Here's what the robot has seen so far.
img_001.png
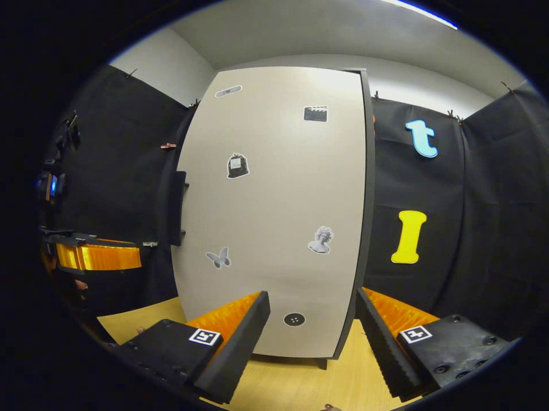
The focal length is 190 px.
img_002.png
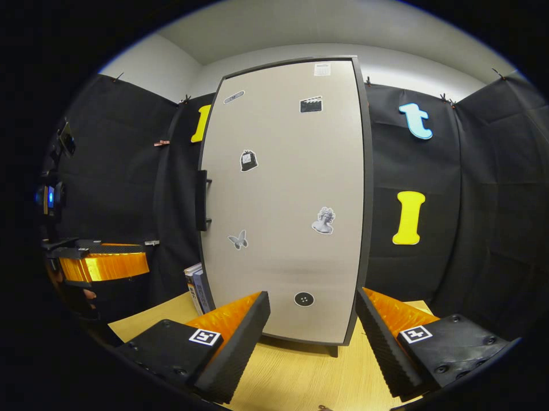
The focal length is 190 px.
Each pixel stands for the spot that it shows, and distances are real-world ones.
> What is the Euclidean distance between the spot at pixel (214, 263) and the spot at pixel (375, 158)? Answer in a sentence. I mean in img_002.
It's about 827 millimetres.
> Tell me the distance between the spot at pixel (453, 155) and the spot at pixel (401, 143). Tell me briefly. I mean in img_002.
Around 361 millimetres.
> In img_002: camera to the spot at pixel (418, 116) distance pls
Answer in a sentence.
It's roughly 672 millimetres from the lens.
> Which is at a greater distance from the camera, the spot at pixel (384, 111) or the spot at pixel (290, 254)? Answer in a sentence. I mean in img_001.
It's the spot at pixel (384, 111).
